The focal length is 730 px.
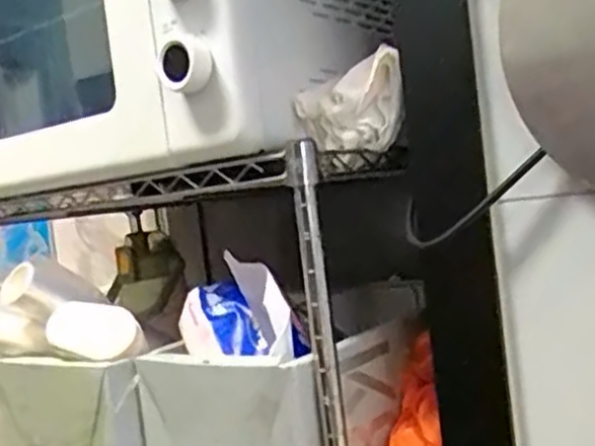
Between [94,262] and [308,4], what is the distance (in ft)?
1.88

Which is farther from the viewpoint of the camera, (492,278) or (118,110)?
(118,110)

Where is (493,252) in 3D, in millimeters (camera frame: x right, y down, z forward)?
(152, 23, 561)

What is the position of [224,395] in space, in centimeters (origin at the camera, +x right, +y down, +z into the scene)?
(-6.0, 14.1, 59.6)

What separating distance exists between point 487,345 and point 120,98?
0.37m

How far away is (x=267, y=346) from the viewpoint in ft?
2.01

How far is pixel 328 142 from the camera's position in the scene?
23.74 inches

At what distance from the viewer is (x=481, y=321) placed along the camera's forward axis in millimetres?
585

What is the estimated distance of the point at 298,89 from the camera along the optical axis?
601mm

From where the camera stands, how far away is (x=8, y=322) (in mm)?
727

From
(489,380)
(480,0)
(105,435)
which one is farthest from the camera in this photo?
(105,435)

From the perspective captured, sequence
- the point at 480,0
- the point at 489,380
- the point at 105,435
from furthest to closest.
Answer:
the point at 105,435
the point at 489,380
the point at 480,0

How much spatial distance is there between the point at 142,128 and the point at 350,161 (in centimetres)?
17.6

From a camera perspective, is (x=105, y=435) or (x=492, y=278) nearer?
(x=492, y=278)

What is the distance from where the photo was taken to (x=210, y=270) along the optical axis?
3.623 ft

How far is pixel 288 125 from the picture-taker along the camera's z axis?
1.948 ft

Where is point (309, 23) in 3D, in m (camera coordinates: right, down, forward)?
(0.010, -0.170, 0.623)

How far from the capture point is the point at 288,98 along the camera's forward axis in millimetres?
594

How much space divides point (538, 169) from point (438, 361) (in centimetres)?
20.3

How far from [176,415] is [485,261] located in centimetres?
29.1

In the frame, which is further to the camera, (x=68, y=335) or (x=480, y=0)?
(x=68, y=335)

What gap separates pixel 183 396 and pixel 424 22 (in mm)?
367

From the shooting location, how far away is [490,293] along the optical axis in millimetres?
573
